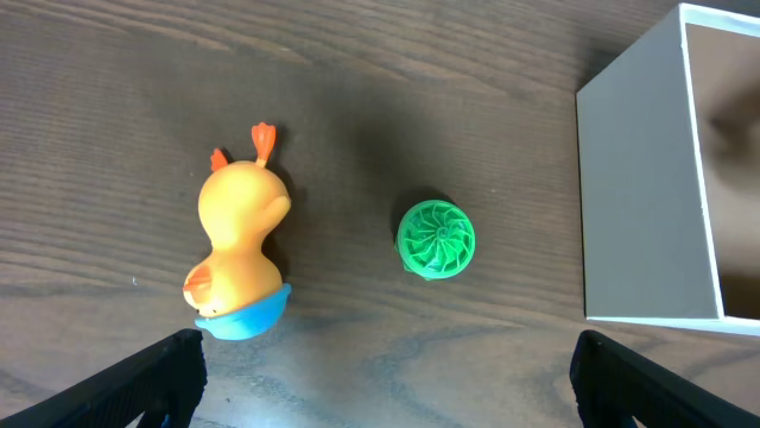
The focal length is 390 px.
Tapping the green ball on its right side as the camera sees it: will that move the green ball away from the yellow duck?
no
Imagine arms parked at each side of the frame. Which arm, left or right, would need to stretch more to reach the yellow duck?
right
